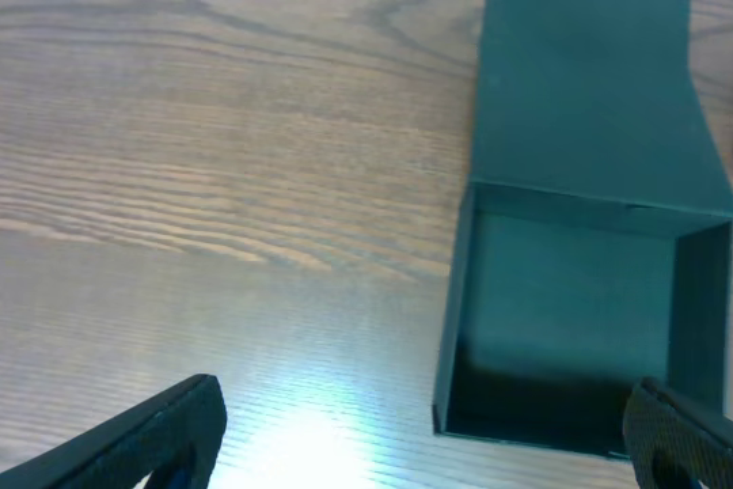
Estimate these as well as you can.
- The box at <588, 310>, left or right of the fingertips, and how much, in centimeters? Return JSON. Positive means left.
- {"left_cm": -14.7}
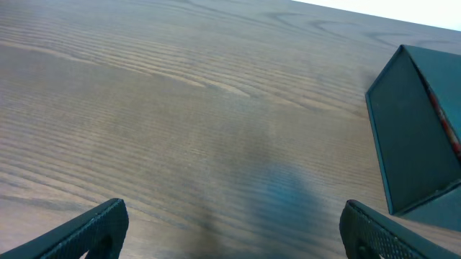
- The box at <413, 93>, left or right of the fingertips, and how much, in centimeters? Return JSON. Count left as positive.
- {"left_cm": -18.4}
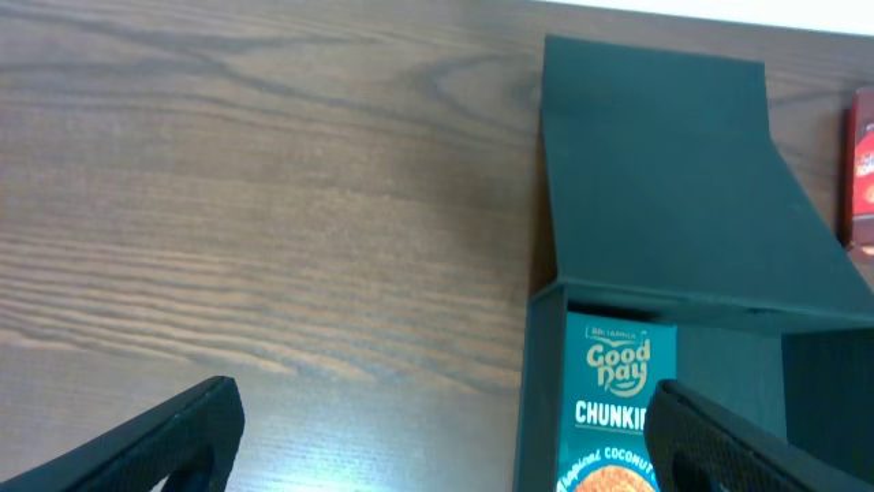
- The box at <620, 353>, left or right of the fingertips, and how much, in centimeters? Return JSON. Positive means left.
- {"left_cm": -11.7}
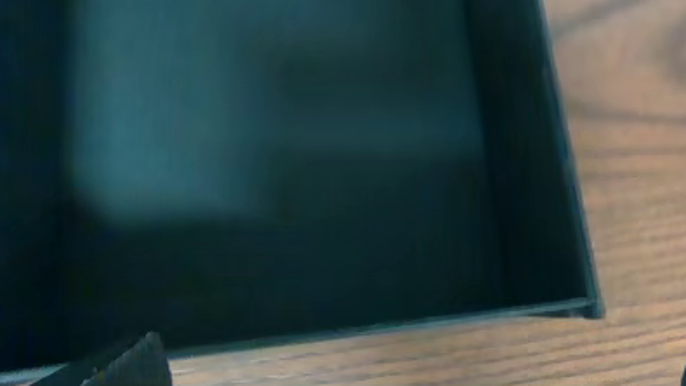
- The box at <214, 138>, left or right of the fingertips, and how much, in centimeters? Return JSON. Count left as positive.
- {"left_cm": 8.7}
